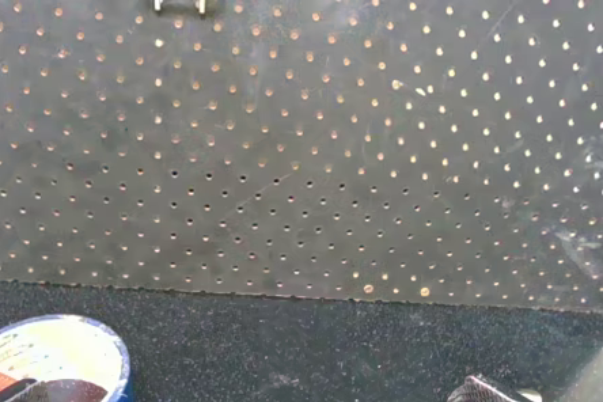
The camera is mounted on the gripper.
If this photo were flipped horizontally, which side would the tape roll be on, right or left?
Answer:
Right.
Suppose another picture is butted against this photo's left edge. Is the tape roll nearer that shared border than the opposite edge?
Answer:
Yes.
